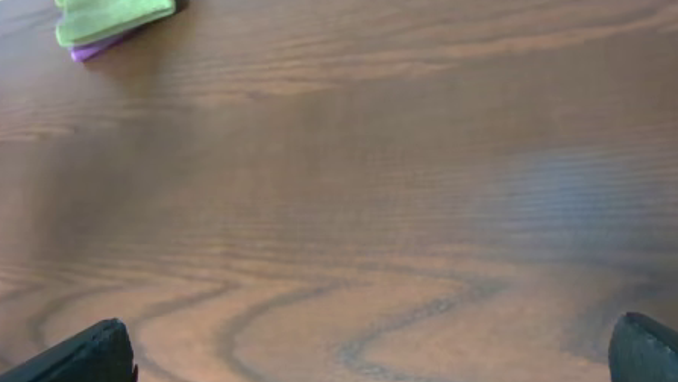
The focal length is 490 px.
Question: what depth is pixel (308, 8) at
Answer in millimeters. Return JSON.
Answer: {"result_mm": 504}

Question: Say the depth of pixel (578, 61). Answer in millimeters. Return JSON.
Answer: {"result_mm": 344}

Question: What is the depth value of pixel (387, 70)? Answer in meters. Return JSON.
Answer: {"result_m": 0.417}

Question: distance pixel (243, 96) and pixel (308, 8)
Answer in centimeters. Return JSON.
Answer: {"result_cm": 11.7}

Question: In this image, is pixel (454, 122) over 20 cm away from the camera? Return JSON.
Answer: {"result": true}

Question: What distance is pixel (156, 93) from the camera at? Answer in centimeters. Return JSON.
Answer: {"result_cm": 54.3}

